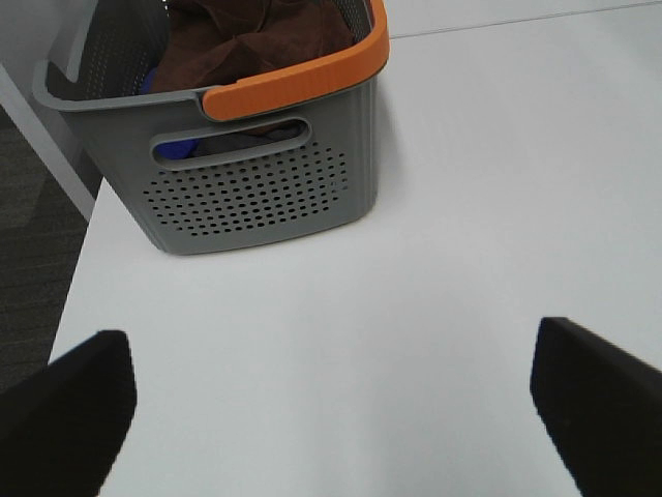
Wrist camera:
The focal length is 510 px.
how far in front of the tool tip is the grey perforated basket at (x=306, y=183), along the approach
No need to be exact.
13 in forward.

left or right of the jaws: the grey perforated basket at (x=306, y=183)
left

